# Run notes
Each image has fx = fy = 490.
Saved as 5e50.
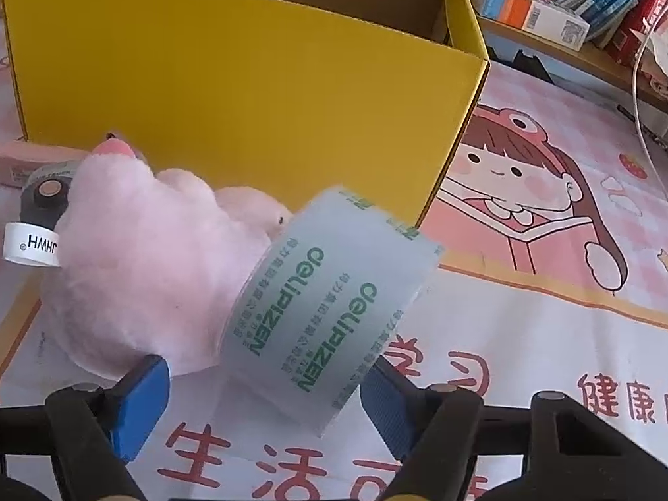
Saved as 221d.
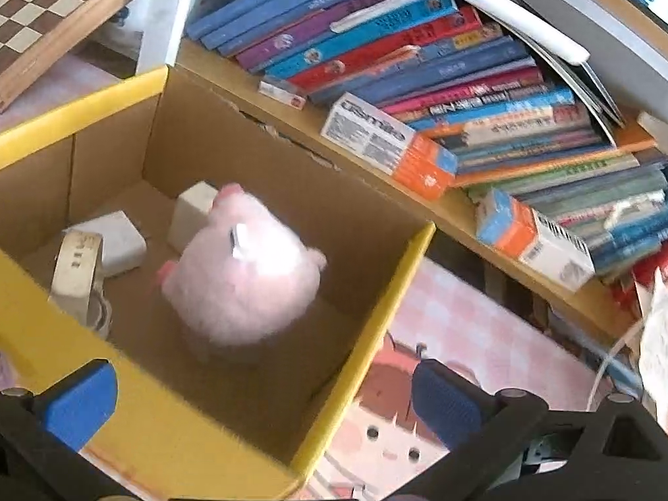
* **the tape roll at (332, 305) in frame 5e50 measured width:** 45 millimetres.
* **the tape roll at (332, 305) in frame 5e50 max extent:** 73 millimetres.
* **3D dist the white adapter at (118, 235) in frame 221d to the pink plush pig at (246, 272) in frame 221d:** 140 millimetres.
